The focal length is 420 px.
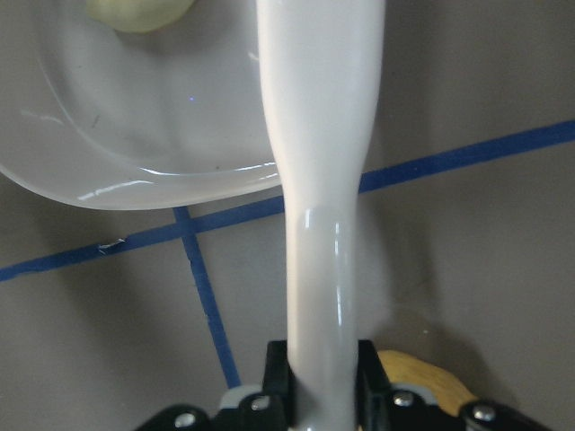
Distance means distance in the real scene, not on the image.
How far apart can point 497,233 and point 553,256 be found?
0.03 meters

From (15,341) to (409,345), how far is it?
280 mm

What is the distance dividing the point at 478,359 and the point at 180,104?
0.22 metres

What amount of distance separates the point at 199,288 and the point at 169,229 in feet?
0.14

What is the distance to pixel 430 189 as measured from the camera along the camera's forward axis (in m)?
0.22

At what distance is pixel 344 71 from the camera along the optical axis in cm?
13.3

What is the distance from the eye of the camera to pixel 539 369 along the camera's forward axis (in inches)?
8.83

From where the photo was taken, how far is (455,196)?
0.707 ft

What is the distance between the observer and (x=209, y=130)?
9.17 inches

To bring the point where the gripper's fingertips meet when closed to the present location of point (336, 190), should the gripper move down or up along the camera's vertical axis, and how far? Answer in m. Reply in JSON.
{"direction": "up", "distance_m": 0.066}

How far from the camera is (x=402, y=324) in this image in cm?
23.6

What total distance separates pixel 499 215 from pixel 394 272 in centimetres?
6.1

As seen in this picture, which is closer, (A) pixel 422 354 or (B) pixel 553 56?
(B) pixel 553 56

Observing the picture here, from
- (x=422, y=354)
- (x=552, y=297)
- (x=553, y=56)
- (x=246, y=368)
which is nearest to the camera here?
(x=553, y=56)

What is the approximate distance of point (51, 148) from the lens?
0.24 meters

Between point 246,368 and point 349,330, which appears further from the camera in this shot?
point 246,368

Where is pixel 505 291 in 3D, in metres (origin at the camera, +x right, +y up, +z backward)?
(0.114, -0.039, -0.220)

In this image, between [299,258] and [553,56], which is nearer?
[299,258]

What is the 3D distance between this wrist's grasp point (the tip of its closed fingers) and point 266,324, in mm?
100

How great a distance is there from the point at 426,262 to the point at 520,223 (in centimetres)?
5.0

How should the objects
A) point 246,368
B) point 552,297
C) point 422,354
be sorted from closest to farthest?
point 552,297, point 422,354, point 246,368

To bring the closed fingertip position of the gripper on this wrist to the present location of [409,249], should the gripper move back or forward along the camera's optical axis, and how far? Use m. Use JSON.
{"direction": "forward", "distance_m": 0.066}

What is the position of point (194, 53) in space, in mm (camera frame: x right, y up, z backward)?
(-51, 89, -226)

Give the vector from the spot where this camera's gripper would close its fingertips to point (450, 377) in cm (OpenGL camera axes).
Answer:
(7.2, -2.6, -5.8)

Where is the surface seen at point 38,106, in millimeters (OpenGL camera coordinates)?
(-148, 65, -245)

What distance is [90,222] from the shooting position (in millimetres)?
270

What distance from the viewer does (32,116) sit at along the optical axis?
0.24 metres
